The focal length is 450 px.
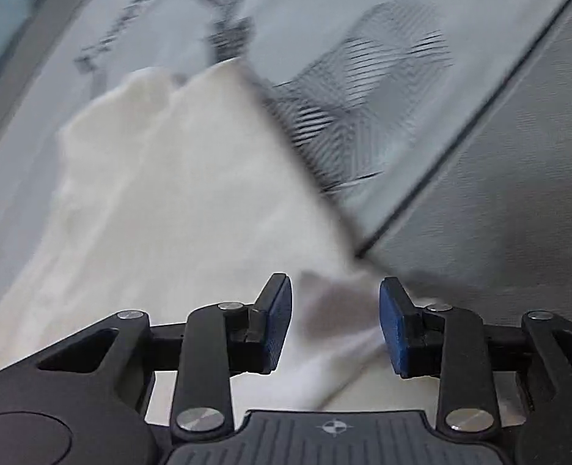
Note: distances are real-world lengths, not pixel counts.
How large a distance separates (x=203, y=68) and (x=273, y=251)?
4.87 inches

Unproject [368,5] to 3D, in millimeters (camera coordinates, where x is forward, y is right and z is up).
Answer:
(218, 42, 119)

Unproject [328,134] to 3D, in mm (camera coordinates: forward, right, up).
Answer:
(217, 20, 47)

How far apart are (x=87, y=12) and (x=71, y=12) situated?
28 millimetres

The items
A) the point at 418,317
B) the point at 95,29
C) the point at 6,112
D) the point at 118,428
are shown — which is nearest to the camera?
the point at 118,428

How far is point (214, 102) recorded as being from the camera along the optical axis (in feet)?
0.77

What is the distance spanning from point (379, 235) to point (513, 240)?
0.190 ft

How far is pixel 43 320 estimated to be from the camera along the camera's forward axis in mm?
293

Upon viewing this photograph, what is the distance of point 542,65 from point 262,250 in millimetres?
157

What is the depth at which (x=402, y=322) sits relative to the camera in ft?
0.33

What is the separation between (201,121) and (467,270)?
0.500 ft

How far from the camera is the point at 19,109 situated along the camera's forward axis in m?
0.35

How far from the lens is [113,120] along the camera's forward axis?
0.912 feet

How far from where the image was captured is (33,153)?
32.9cm

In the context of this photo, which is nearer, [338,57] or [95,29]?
[338,57]

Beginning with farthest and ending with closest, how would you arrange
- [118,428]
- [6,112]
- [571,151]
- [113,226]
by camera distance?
1. [6,112]
2. [113,226]
3. [571,151]
4. [118,428]

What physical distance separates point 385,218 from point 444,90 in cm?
6.5

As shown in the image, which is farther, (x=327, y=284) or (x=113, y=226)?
(x=113, y=226)

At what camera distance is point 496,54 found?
185 millimetres

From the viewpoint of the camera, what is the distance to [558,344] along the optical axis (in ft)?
0.26

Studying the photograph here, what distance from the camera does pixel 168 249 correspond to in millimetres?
248

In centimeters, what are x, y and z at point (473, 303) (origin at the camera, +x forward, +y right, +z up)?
(17.6, 7.6, -3.0)
